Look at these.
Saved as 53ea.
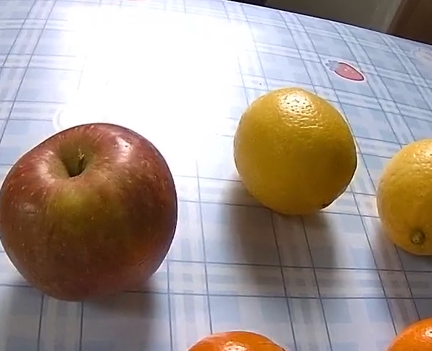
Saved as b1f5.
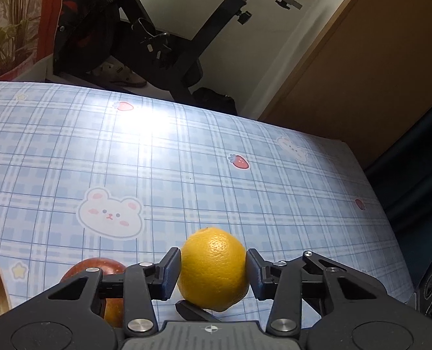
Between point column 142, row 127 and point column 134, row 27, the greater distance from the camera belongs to point column 134, row 27.
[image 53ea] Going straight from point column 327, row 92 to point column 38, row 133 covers 19.0 cm.
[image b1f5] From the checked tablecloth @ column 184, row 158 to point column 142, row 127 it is 7.0 cm.
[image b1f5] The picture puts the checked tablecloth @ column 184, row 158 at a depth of 29.5 cm.
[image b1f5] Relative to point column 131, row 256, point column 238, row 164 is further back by 13.0 cm.
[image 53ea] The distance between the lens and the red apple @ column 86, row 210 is 13.9 cm.
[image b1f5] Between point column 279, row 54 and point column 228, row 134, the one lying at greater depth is point column 279, row 54.
